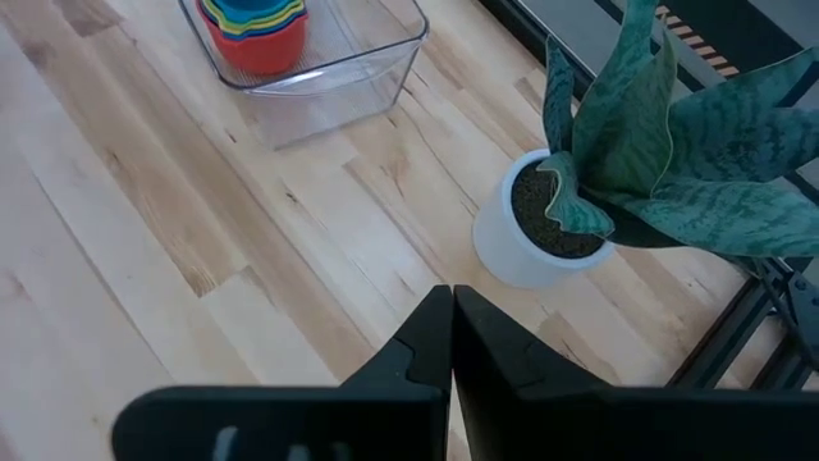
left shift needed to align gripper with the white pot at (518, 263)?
Nope.
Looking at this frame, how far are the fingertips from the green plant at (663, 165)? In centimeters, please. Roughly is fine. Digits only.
14
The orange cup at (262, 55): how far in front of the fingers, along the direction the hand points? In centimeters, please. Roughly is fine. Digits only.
30
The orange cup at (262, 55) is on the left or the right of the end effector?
left
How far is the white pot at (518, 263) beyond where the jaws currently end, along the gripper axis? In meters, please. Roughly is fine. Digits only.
0.19
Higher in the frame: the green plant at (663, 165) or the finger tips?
The green plant at (663, 165).
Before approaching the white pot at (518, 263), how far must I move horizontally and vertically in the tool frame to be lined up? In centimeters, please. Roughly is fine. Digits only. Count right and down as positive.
[7, 8]
